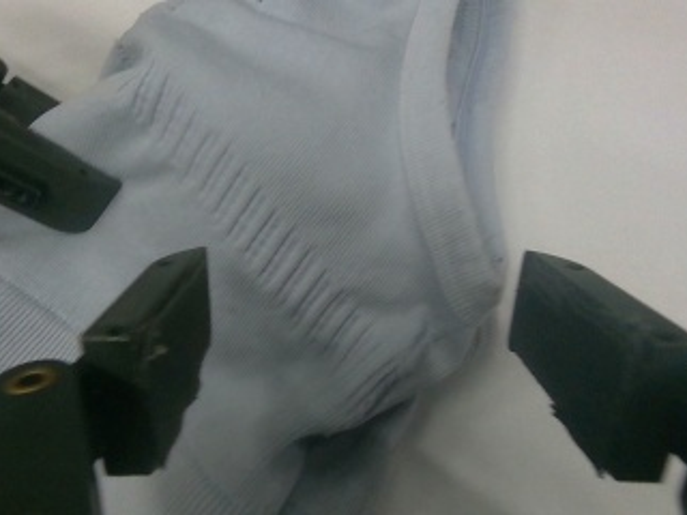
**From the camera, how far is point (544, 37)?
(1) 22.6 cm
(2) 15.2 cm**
1

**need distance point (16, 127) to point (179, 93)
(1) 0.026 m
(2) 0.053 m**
2

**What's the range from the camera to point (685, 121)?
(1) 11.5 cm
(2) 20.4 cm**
2

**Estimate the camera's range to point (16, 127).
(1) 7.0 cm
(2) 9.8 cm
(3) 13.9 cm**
3

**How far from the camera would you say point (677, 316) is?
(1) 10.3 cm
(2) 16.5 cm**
2

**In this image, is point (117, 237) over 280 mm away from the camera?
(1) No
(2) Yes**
1

